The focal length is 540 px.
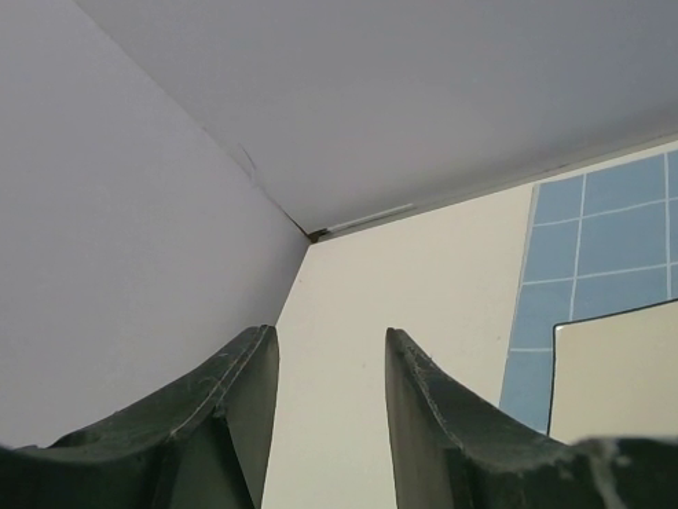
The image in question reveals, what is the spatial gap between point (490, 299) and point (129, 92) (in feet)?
1.77

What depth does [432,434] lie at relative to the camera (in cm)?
7.6

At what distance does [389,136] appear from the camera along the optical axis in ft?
2.39

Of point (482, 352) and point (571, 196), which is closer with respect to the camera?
point (482, 352)

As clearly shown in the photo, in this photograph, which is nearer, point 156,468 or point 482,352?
point 156,468

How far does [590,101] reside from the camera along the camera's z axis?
609mm

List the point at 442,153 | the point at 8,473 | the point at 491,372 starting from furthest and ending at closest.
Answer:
1. the point at 442,153
2. the point at 491,372
3. the point at 8,473

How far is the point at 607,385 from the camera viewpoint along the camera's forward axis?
0.42m

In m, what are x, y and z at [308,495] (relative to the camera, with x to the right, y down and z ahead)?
(-0.032, 0.252, 0.551)

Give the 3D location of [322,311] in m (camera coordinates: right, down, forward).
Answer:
(-0.023, 0.081, 0.757)

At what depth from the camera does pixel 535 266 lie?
1.868 ft

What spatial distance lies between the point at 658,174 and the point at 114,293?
0.63 metres

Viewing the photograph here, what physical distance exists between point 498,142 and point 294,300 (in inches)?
14.52

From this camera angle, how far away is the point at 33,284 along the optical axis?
59.0 centimetres

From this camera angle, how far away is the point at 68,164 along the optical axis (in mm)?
647

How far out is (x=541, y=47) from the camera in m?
0.58

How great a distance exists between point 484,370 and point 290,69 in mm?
437

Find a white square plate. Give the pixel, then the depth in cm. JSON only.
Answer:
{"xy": [663, 366], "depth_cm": 40.5}
